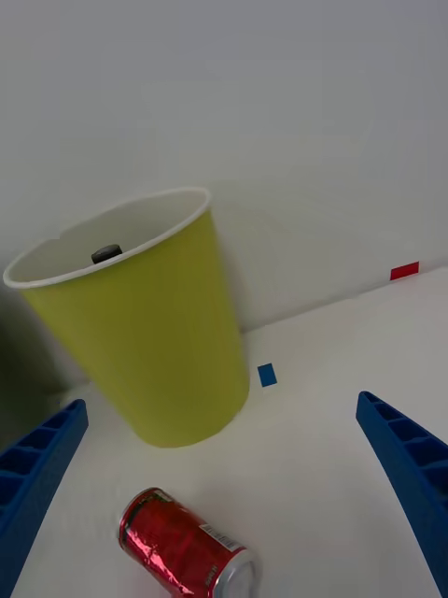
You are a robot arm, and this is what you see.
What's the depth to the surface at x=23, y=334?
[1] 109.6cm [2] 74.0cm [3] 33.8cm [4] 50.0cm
[4]
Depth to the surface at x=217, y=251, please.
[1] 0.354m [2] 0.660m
[1]
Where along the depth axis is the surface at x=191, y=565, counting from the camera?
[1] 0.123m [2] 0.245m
[2]
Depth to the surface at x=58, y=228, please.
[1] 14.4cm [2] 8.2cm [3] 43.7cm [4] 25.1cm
[3]
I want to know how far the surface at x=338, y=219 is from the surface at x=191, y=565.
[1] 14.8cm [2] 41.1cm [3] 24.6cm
[2]
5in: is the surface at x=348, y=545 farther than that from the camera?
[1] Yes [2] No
[1]
